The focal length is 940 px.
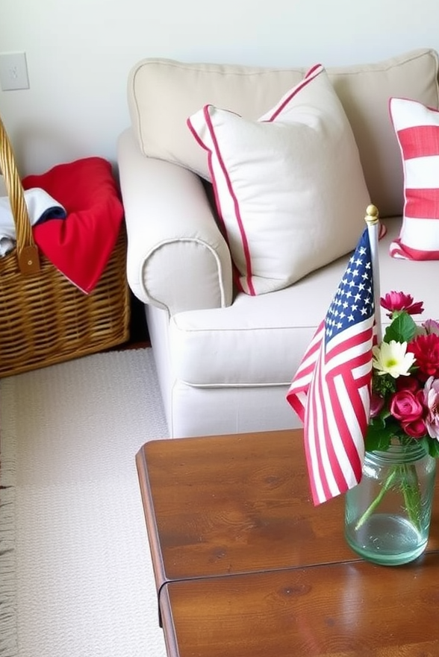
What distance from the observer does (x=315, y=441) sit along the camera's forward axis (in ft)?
4.21

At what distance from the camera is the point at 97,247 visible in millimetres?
2422

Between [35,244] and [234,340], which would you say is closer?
[234,340]

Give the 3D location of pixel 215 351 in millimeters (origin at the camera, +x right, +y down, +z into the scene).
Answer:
(-8, 49, 1998)

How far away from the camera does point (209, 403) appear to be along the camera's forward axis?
2066 mm

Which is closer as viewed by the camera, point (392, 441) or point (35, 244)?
point (392, 441)

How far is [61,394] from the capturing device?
8.24 feet

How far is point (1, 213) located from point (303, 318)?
0.86 metres

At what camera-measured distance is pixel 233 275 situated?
216 centimetres

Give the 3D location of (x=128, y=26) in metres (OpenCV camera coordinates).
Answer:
(-0.25, -0.84, 2.63)

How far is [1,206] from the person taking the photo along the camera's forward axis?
2414mm

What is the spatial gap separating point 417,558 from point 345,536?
0.11m

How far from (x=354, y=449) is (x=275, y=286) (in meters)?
0.95

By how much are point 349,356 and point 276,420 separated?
0.89m

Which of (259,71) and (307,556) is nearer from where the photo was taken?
(307,556)

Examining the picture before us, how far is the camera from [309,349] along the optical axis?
4.56 feet

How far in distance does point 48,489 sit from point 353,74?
1.30 m

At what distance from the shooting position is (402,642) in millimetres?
1250

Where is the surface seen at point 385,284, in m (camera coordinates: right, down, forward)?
(0.38, -0.10, 2.13)

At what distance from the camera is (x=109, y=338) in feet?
8.68

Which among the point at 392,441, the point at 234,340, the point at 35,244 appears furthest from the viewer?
the point at 35,244

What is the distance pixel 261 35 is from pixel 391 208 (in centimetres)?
65

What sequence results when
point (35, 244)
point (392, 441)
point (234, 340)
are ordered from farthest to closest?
point (35, 244) > point (234, 340) > point (392, 441)
